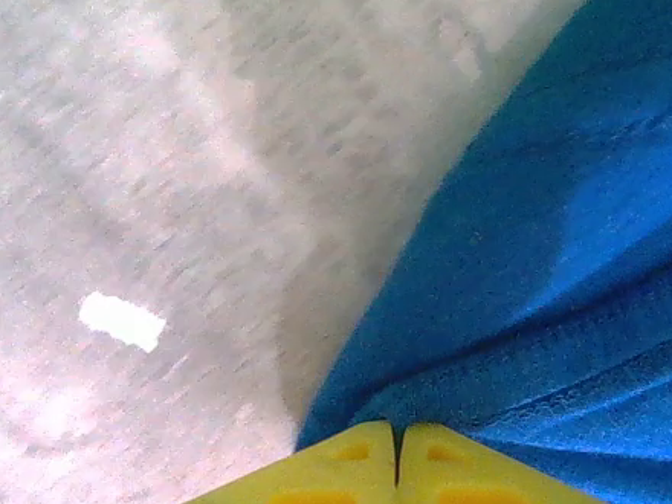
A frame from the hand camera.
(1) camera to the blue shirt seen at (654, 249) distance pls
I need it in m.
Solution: 0.085
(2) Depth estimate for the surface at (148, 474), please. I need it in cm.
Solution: 10.7
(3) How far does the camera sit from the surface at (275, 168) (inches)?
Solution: 3.5
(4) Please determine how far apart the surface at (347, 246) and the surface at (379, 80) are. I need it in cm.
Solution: 2.6
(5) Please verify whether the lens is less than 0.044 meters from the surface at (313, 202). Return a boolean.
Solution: false
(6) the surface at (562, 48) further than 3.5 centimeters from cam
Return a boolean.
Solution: true
